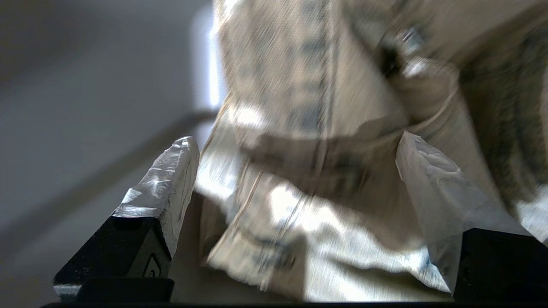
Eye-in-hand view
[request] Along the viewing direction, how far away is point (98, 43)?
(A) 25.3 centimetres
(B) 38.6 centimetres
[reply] A
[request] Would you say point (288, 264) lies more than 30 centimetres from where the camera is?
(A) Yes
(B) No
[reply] B
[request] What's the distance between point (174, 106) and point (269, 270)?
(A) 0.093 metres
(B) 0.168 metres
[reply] B
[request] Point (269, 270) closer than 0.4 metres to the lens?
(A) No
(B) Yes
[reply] B
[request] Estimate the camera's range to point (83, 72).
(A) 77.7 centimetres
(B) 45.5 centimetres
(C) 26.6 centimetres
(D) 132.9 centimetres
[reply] C
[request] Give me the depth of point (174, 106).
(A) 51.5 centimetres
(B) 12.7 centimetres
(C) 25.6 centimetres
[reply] C
